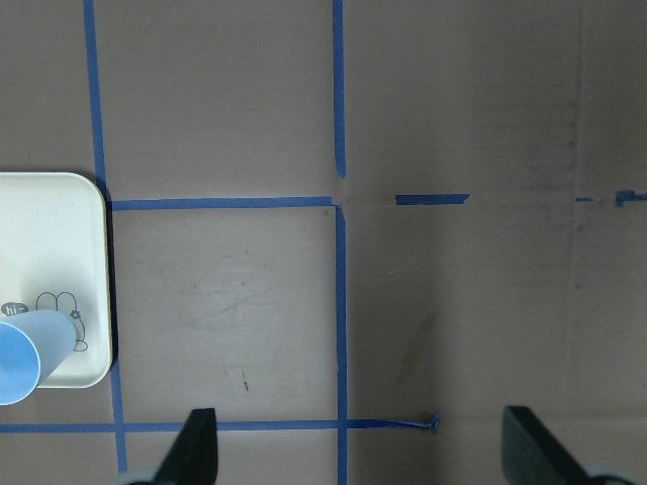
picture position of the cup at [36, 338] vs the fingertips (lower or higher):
higher
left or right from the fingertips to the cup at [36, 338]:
left
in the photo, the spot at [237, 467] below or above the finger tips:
below
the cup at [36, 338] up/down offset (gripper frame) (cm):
down by 5.4
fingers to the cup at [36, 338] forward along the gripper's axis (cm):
25.2
